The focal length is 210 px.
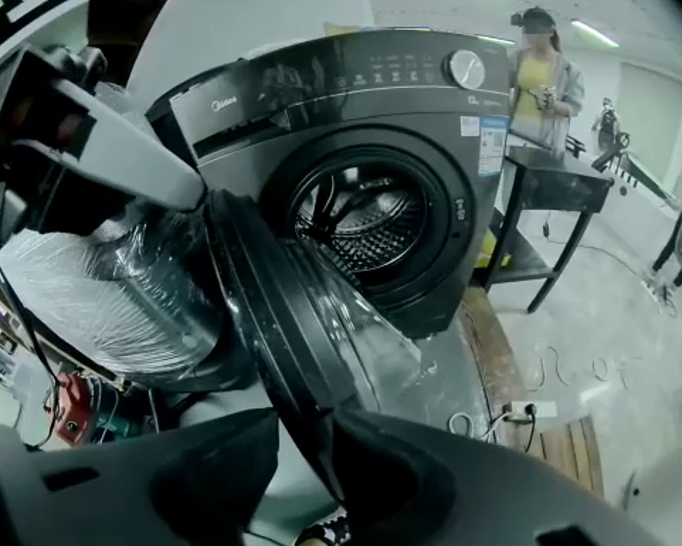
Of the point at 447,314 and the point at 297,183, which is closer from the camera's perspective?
the point at 297,183

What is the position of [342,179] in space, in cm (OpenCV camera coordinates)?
(0.7, -20.8, 46.7)

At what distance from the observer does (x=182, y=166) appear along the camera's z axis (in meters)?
0.088

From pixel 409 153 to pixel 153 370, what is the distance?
92.5 cm

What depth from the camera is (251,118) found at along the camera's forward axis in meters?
0.299

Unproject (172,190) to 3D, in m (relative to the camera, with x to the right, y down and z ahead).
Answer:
(-0.085, -0.047, 0.089)

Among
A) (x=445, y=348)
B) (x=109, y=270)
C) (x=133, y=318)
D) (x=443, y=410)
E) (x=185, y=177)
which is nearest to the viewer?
(x=185, y=177)

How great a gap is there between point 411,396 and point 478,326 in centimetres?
40.0

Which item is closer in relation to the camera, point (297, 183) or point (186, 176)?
point (186, 176)

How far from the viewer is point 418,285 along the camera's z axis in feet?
1.907

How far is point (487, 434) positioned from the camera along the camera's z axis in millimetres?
500

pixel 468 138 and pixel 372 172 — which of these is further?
pixel 372 172

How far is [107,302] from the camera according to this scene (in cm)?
32.7

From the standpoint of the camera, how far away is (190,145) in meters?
0.314

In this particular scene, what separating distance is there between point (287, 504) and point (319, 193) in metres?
0.870

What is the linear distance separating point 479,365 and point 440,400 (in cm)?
20.8

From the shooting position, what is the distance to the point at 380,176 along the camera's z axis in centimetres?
46.3

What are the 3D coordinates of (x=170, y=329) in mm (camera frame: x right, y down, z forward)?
(-472, 147, 463)

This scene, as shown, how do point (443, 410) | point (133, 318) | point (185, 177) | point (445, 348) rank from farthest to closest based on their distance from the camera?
point (445, 348) > point (443, 410) > point (133, 318) > point (185, 177)

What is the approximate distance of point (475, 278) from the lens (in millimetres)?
917

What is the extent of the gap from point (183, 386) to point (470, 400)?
103.7cm

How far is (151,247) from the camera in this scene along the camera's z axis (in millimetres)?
412

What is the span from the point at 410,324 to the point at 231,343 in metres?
0.612
